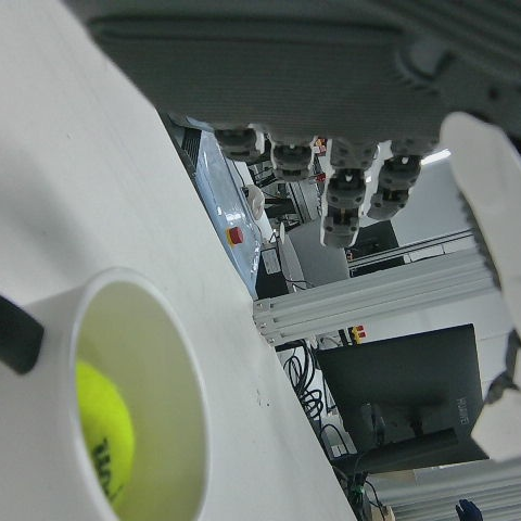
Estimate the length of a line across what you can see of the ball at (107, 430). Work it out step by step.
True span ≈ 5.2 cm
Edge pixels: (93, 367), (122, 491)
Span in the image = sqrt((122 - 93)^2 + (491 - 367)^2) = 127 px
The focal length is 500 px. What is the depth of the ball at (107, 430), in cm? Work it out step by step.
Distance = focal length * true span / span in the image = 500 * 5.2 / 127 = 20.5 cm
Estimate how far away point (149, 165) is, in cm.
46.1
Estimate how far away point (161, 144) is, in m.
0.502
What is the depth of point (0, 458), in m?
0.145
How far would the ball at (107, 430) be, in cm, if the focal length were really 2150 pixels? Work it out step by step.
Distance = focal length * true span / span in the image = 2150 * 5.2 / 127 = 88.0 cm
